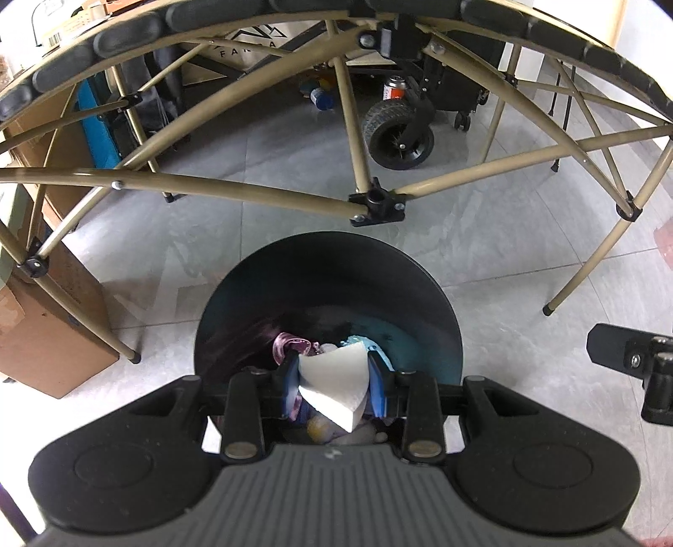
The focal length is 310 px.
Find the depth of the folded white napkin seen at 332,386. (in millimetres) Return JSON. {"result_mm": 125}
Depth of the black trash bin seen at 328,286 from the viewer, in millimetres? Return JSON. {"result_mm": 358}
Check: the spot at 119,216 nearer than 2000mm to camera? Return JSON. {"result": true}
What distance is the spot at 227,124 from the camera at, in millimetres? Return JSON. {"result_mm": 906}
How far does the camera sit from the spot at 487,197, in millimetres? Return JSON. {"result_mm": 726}
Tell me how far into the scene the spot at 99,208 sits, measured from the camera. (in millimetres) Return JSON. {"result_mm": 718}
